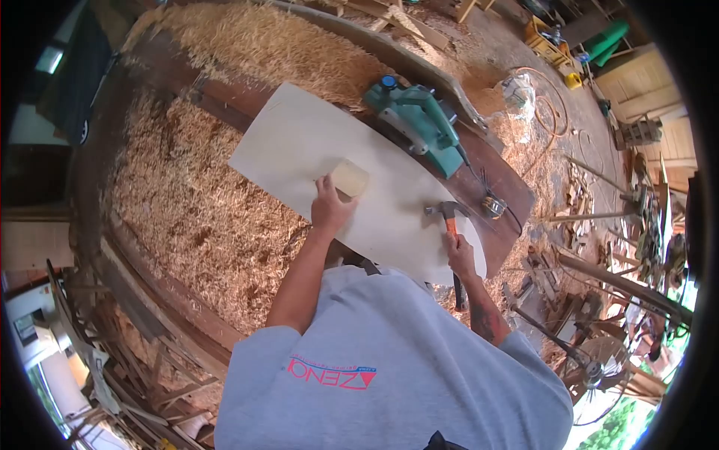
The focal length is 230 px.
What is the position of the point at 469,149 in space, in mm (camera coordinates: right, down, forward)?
(368, -247, 618)

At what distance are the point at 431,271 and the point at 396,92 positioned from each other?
49.7cm

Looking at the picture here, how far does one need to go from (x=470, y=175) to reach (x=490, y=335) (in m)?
0.445

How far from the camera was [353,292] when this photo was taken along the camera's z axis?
0.431 meters

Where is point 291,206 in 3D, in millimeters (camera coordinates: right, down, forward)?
(-162, -62, 620)

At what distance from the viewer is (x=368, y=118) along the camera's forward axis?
1.935 feet

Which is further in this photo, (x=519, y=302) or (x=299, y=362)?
(x=519, y=302)

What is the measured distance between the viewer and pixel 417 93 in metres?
0.450

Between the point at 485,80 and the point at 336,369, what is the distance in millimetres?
1860

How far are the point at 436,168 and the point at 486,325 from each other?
423 millimetres

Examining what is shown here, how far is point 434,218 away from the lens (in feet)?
1.995

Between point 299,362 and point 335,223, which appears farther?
point 335,223

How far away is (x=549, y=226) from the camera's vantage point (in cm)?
128.4

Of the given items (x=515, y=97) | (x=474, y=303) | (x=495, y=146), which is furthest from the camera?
(x=515, y=97)

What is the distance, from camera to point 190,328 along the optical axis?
1.308 meters

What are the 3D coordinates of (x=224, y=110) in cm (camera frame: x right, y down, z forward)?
(-40.0, -37.8, 58.3)

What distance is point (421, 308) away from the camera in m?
0.324

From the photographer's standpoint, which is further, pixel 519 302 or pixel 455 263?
pixel 519 302

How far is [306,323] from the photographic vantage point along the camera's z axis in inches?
14.87

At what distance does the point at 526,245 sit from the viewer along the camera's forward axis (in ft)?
4.331

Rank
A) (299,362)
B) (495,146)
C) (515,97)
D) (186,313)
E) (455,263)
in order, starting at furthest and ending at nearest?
(186,313), (515,97), (495,146), (455,263), (299,362)

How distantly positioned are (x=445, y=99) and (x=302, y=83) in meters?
0.412

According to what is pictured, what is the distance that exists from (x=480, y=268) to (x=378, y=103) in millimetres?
564
